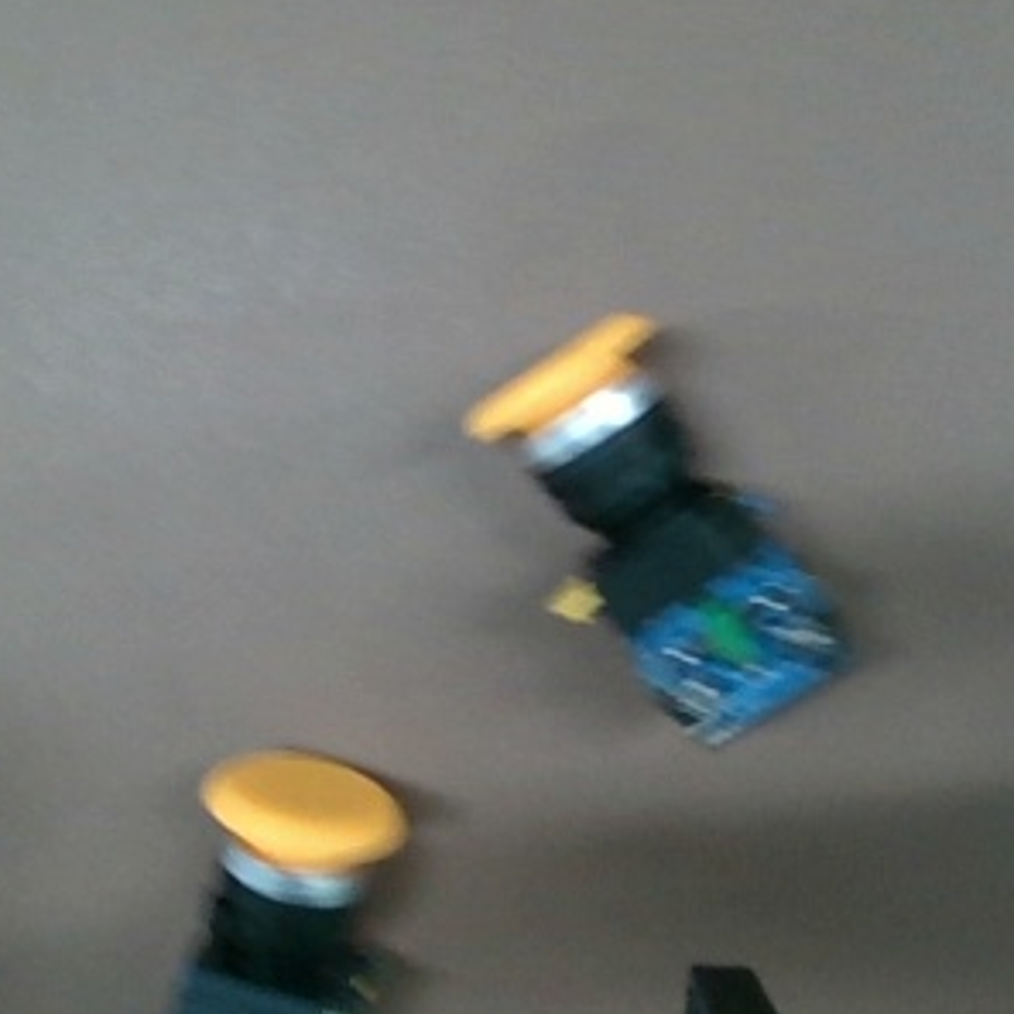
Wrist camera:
How far back from the lens is the orange-yellow-capped button @ column 303, row 813?
Answer:
~26.2cm
How long is the orange-yellow-capped button @ column 303, row 813 at its longest point?
Answer:
~3.8cm
